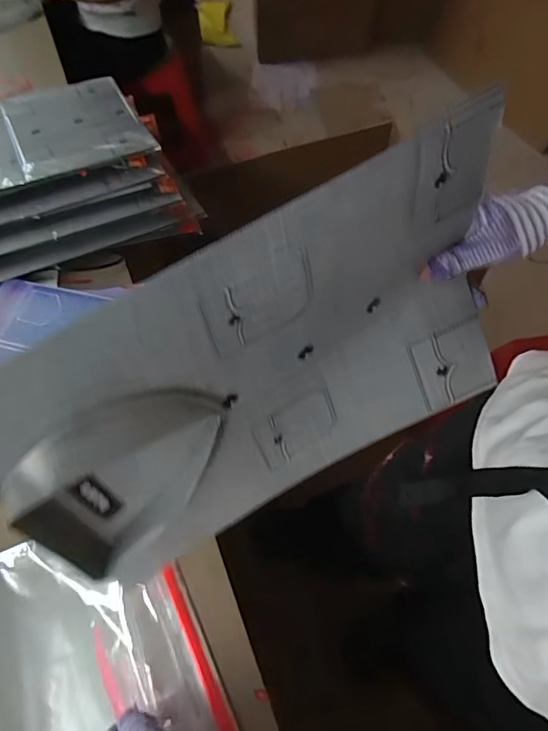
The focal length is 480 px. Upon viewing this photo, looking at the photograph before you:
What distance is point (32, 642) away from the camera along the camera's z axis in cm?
46.4

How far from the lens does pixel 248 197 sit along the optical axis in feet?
3.515

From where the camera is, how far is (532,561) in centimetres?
34.6

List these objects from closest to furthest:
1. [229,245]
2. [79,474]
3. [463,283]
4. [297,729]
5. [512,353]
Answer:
1. [229,245]
2. [79,474]
3. [463,283]
4. [512,353]
5. [297,729]

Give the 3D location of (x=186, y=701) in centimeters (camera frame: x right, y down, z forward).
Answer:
(-8.6, 32.5, 47.8)

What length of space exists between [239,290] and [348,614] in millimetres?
955

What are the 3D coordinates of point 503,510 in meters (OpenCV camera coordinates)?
(0.168, 0.106, 0.370)

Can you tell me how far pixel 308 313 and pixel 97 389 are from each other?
0.496 feet

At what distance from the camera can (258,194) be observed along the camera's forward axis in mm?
1075

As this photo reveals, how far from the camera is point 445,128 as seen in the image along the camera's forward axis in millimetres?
282

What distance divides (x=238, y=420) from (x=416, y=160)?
0.720ft

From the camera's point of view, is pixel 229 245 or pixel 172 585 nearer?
pixel 229 245

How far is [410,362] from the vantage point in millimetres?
437

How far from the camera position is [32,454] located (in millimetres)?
266

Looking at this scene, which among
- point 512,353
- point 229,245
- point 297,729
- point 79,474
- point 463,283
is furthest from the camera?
point 297,729

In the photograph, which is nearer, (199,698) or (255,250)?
(255,250)

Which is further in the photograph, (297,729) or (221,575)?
(297,729)

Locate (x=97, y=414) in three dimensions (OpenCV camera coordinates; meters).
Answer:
(-0.105, 0.029, 0.281)

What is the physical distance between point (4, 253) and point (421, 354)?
0.605 m

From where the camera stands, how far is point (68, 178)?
2.219ft

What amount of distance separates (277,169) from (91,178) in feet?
1.602

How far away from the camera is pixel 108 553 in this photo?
0.352 m

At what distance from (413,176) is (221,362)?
169mm
